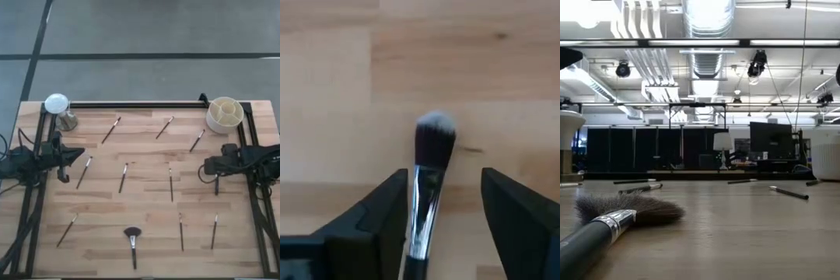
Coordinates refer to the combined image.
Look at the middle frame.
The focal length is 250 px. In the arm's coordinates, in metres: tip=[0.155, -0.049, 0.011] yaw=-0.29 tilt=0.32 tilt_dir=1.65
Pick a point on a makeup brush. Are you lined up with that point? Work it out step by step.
Makeup brush: pixel (429, 186)
Spot straight below the gripper: (451, 170)
Offset right in the image ~ -0.010 m
Offset up in the image ~ -0.007 m
Image right, in the arm's axes = (cos(yaw), sin(yaw)) = (cos(-0.29), sin(-0.29)) = (0.958, -0.286)
Image up, in the arm's axes = (-sin(yaw), cos(yaw)) = (0.286, 0.958)
Move = offset right * image right + offset up * image up = -0.010 * (0.958, -0.286) + (-0.007) * (0.286, 0.958) = (-0.012, -0.004) m
Target = tip + move = (0.155, -0.049) + (-0.012, -0.004) = (0.143, -0.053) m
Distance to move = sqrt((-0.012)**2 + (-0.004)**2) = 0.013 m
Lined up (within 0.02 m)? 0.013 < 0.02, so yes
